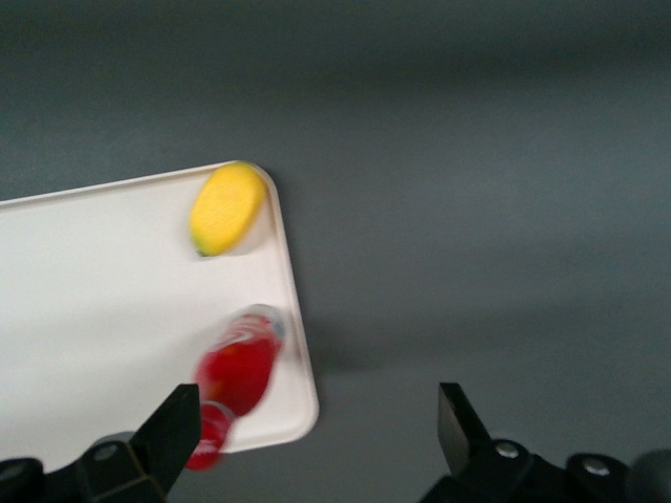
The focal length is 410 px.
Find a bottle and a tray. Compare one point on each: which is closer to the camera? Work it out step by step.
Bottle: at (234, 371), depth ≈ 25.8 cm
Tray: at (112, 306), depth ≈ 38.1 cm
Depths: 25.8 < 38.1
Closer: bottle
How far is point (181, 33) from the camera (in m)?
0.37
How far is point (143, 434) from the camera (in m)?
0.11
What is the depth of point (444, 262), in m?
0.39
